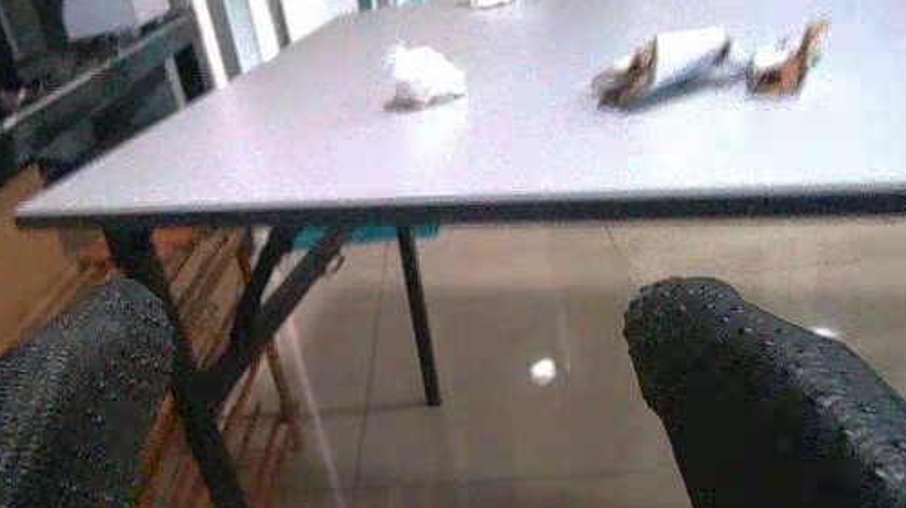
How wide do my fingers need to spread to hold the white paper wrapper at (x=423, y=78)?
about 59 mm

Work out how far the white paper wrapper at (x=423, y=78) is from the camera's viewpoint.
about 606 mm

